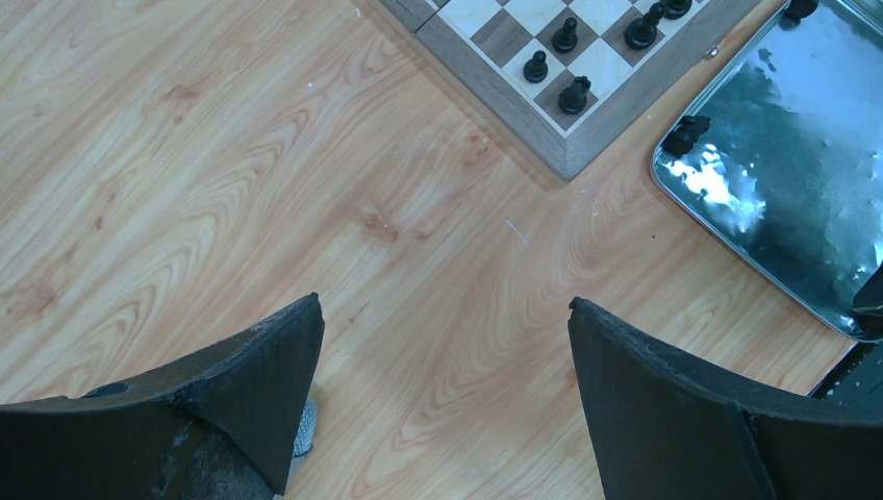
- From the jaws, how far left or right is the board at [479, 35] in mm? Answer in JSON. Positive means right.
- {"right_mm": 21}
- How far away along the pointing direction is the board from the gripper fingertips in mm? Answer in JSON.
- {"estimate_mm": 220}
